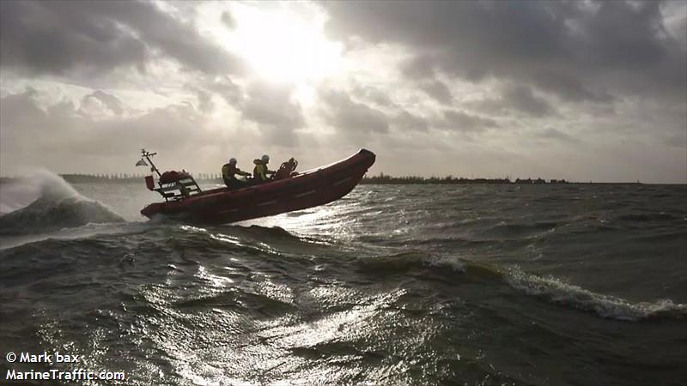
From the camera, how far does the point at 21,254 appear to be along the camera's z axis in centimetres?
666

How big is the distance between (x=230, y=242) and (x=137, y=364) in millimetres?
5010

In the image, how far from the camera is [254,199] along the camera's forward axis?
12508 mm

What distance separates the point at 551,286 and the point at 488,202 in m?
14.5

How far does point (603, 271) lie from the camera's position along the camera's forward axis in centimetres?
719

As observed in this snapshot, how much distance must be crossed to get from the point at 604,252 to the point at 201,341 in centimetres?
770

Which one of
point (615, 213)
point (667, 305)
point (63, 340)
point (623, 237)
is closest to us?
point (63, 340)

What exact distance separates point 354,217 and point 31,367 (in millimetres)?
13204

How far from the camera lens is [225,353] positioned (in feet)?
12.0

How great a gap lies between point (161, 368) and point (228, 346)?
2.05 ft

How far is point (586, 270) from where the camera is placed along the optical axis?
7.27 m

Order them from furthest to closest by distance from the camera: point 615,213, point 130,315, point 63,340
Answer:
point 615,213 > point 130,315 > point 63,340

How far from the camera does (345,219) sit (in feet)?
51.3

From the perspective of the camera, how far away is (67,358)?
335cm

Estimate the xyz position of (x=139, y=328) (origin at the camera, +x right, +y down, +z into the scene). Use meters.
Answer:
(-1.88, 1.24, 4.04)

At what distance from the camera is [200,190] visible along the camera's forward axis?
13.7m

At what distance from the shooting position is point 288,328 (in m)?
4.29

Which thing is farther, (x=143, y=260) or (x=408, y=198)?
(x=408, y=198)

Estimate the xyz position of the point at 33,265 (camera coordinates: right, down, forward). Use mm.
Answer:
(-4326, 1014, 6145)

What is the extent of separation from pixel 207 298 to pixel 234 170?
28.4ft

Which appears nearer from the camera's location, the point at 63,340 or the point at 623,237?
the point at 63,340

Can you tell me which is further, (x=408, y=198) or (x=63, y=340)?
(x=408, y=198)

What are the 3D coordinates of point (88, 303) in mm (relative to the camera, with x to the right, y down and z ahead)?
(-2691, 1163, 4633)
